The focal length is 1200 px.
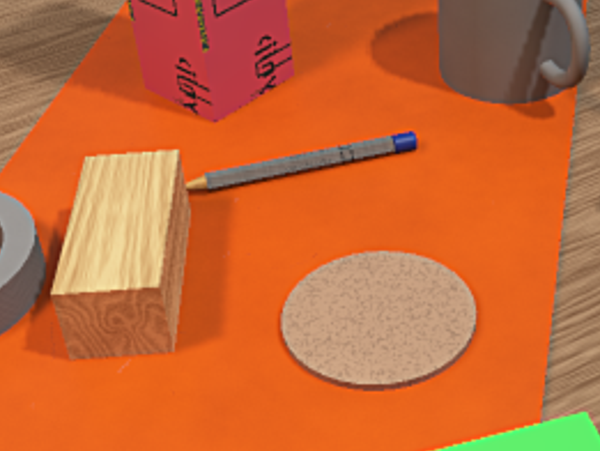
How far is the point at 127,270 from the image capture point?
531mm

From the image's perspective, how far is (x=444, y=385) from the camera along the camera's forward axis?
0.514 m

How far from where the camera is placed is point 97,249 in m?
0.545

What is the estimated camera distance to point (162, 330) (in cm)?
53.7

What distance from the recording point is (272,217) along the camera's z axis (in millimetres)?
619

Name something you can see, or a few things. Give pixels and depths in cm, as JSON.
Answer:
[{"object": "pencil", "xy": [304, 162], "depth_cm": 64.0}, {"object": "block", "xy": [125, 256], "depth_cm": 53.9}]

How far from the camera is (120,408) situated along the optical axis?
523mm

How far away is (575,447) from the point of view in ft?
1.533
